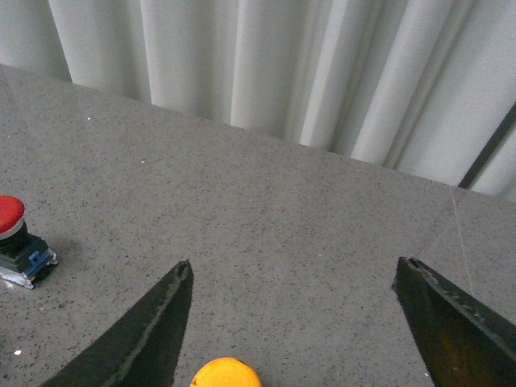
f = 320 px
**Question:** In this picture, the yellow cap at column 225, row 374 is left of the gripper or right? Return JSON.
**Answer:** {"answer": "left"}

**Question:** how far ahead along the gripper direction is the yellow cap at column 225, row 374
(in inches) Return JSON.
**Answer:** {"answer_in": 1.0}

